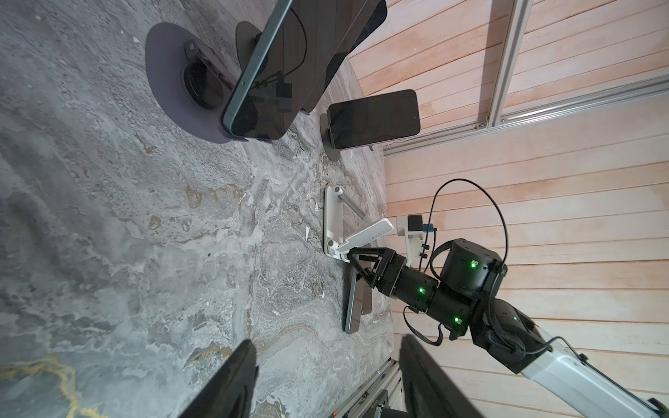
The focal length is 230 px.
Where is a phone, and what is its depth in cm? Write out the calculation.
Pixel: (373, 119)
Opposite edges: (329, 128), (418, 110)
Size in the image = √((418 - 329)² + (128 - 110)²) = 91 px
Real size ≈ 14.6 cm
Depth = focal length · real size / size in the image = 230 · 14.6 / 91 = 36.9 cm
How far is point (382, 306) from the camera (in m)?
0.653
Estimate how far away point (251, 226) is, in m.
0.232
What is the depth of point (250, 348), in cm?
8.7
